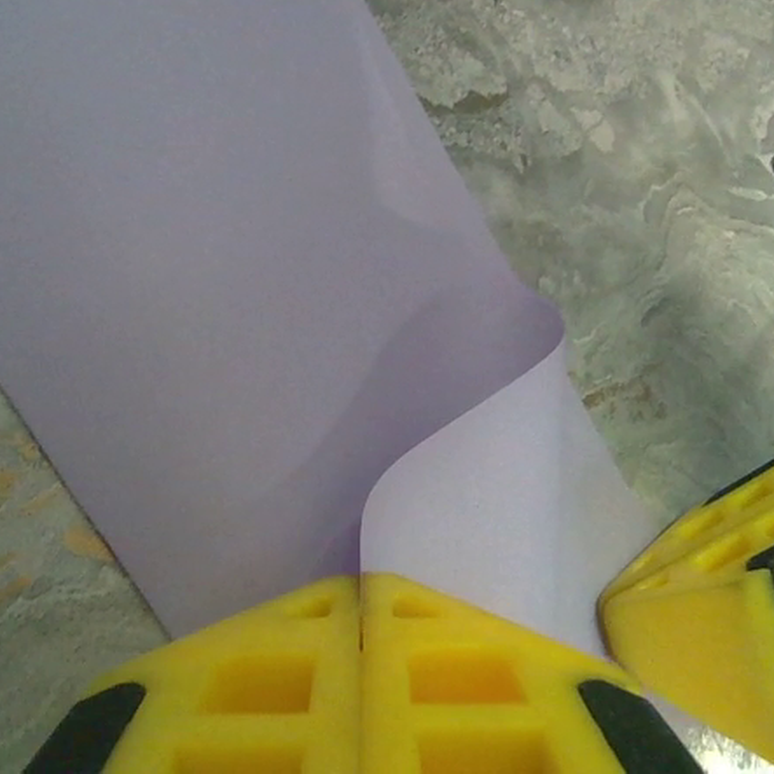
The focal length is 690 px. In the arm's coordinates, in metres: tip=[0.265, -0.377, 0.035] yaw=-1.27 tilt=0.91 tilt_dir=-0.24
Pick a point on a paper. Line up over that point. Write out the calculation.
Paper: pixel (154, 158)
Where the gripper would land: (296, 607)
Error right in the image ≈ -0.029 m
Error up in the image ≈ 0.069 m
Image right, in the arm's axes = (cos(yaw), sin(yaw)) = (cos(-1.27), sin(-1.27)) = (0.296, -0.955)
Image up, in the arm's axes = (-sin(yaw), cos(yaw)) = (0.955, 0.296)
Move = error right × image right + error up × image up = -0.029 × (0.296, -0.955) + 0.069 × (0.955, 0.296) = (0.057, 0.048) m
Target = tip + move = (0.265, -0.377) + (0.057, 0.048) = (0.322, -0.329) m
Length of the move = √(0.057² + 0.048²) = 0.075 m
Lined up before the move (within 0.02 m)? 0.075 ≥ 0.02, so no
